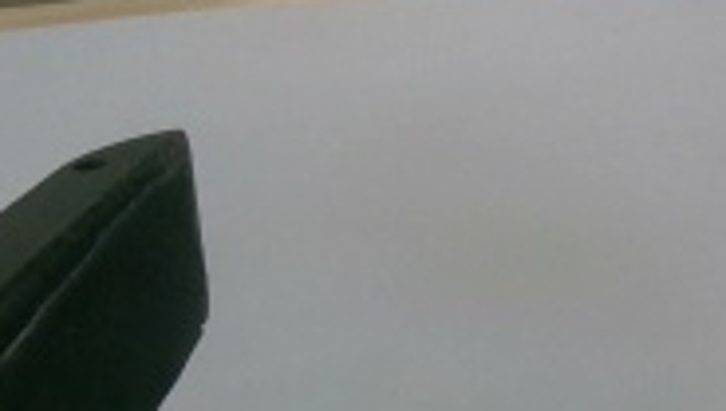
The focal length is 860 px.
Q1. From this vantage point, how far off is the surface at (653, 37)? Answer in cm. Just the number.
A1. 38.4

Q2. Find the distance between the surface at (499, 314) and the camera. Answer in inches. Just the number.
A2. 9.5

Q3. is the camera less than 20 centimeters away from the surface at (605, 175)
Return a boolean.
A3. false

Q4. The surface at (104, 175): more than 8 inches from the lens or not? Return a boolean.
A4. false

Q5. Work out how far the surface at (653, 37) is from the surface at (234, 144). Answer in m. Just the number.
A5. 0.199

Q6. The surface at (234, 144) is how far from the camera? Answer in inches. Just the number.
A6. 12.8

